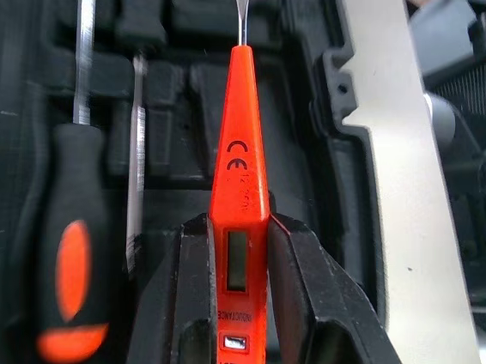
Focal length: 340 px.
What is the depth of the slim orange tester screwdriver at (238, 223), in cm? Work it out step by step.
Real size ≈ 1.6 cm
Edge pixels: (209, 222), (267, 224)
Apparent size = sqrt((267 - 209)^2 + (224 - 222)^2) = 58 px
Depth = focal length * real size / apparent size = 340 * 1.6 / 58 = 9.4 cm
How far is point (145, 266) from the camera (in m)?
0.126
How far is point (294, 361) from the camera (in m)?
0.068
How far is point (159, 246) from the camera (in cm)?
13.0
